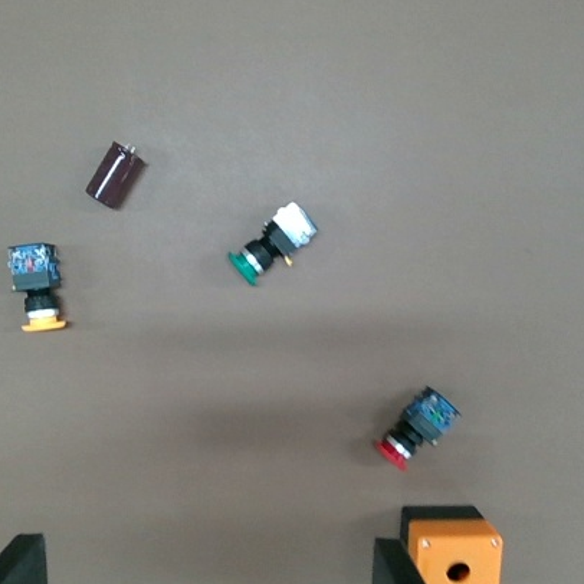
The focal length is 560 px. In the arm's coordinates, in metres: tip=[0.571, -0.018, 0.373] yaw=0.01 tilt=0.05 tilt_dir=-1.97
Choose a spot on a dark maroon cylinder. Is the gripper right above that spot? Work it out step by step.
Dark maroon cylinder: pixel (121, 166)
Spot straight below the gripper: (243, 346)
Offset right in the picture ~ -0.101 m
Offset up in the picture ~ 0.165 m
Picture right, in the arm's axes = (cos(yaw), sin(yaw)) = (cos(0.01), sin(0.01)) = (1.000, 0.010)
Picture up, in the arm's axes = (-sin(yaw), cos(yaw)) = (-0.010, 1.000)
Move = offset right * picture right + offset up * picture up = -0.101 * (1.000, 0.010) + 0.165 * (-0.010, 1.000) = (-0.103, 0.164) m
Goal = tip + move = (0.571, -0.018) + (-0.103, 0.164) = (0.468, 0.146) m
Length of the move = sqrt((-0.103)**2 + 0.164**2) = 0.194 m
Lined up (within 0.02 m)? 0.194 >= 0.02, so no
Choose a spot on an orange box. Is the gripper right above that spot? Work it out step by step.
Orange box: pixel (456, 554)
Spot straight below the gripper: (243, 346)
Offset right in the picture ~ 0.194 m
Offset up in the picture ~ -0.188 m
Picture right, in the arm's axes = (cos(yaw), sin(yaw)) = (cos(0.01), sin(0.01)) = (1.000, 0.010)
Picture up, in the arm's axes = (-sin(yaw), cos(yaw)) = (-0.010, 1.000)
Move = offset right * picture right + offset up * picture up = 0.194 * (1.000, 0.010) + (-0.188) * (-0.010, 1.000) = (0.196, -0.186) m
Goal = tip + move = (0.571, -0.018) + (0.196, -0.186) = (0.767, -0.204) m
Length of the move = sqrt(0.196**2 + (-0.186)**2) = 0.270 m
Lined up (within 0.02 m)? 0.270 >= 0.02, so no
